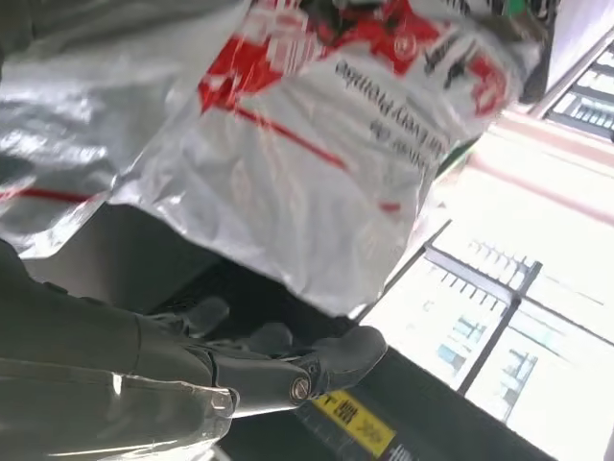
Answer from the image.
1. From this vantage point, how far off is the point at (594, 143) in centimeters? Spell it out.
Two hundred thirty-three centimetres
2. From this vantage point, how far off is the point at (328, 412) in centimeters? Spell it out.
Twenty-eight centimetres
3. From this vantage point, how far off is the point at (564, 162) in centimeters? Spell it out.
Two hundred thirty-three centimetres
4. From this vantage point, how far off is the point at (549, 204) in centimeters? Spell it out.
Two hundred forty-six centimetres
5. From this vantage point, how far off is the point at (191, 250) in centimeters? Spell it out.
Thirty-two centimetres
